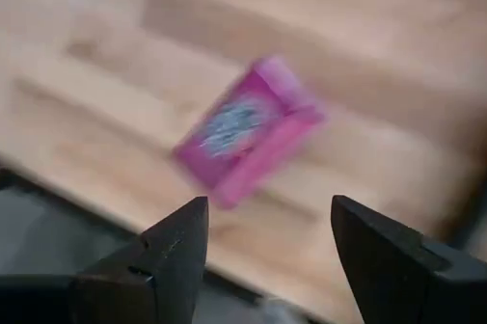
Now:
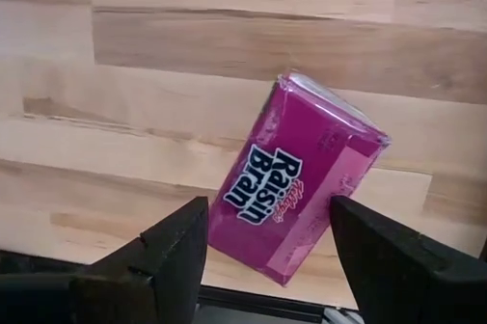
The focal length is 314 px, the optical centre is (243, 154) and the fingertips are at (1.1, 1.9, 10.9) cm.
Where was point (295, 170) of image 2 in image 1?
[250, 122]
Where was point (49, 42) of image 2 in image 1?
[107, 3]
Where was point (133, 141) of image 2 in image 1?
[146, 99]
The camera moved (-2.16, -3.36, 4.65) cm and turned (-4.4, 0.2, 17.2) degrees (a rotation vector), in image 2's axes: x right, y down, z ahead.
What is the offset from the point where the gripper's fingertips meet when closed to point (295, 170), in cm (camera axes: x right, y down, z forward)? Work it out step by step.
In image 1: (250, 122)
Lens distortion: small
With the camera's turn undone = (250, 122) rotated by (4.4, -0.2, -17.2) degrees = (235, 97)
Parallax in y = 97 − 170 = -73 px
Pixels from centre = 97 − 154 = -57 px
Depth = (focal length × move down − pixels from centre × move ahead) ÷ parallax = (314 × (-3.36) − (-57) × 4.65) ÷ (-73) = (-1055.04 − (-265.05)) ÷ (-73) = -789.99 ÷ (-73) = 10.8 cm
Right of the camera = (x − centre x) × depth ÷ focal length = (295 − 243) × 10.8 ÷ 314 = 1.8 cm
Down from the camera = (y − centre y) × depth ÷ focal length = (170 − 154) × 10.8 ÷ 314 = 0.6 cm
Offset = (right, down, depth) − fingertips = (1.8, 0.6, 10.8) − (1.1, 1.9, 10.9) = (0.7, -1.3, -0.1) cm
Between the fingers? maybe
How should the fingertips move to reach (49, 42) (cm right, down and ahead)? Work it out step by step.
In image 1: (107, 3)
Lens distortion: small
With the camera's turn undone = (107, 3) rotated by (4.4, -0.2, -17.2) degrees = (57, 22)
Parallax in y = 22 − 42 = -20 px
Pixels from centre = 22 − 154 = -132 px
Depth = (focal length × move down − pixels from centre × move ahead) ÷ parallax = (314 × (-3.36) − (-132) × 4.65) ÷ (-20) = (-1055.04 − (-613.8)) ÷ (-20) = -441.24 ÷ (-20) = 22.1 cm
Right of the camera ≈ -13.9 cm
Down from the camera ≈ -7.9 cm
Offset = (right, down, depth) − fingertips = (-13.9, -7.9, 22.1) − (1.1, 1.9, 10.9) = (-15.0, -9.8, 11.2) cm
Between the fingers? no
